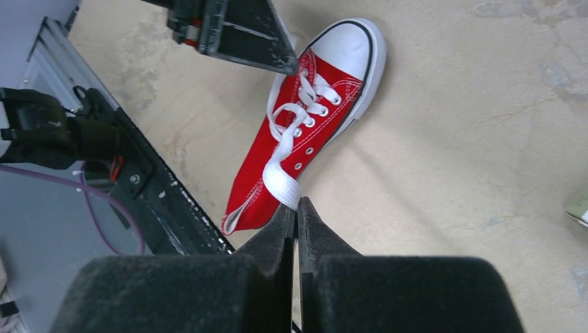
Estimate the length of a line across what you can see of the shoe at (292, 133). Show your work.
Actual size ≈ 24.6 cm
Edges: (223, 231), (371, 23)
Size in pixels = sqrt((371 - 223)^2 + (231 - 23)^2) = 255 px
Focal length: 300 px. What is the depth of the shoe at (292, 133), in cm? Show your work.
Depth = focal length * actual size / size in pixels = 300 * 24.6 / 255 = 28.9 cm
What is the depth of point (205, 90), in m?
0.40
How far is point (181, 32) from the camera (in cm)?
21.2
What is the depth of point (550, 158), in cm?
24.9
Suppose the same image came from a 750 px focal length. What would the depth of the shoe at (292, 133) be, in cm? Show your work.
Depth = focal length * actual size / size in pixels = 750 * 24.6 / 255 = 72.4 cm
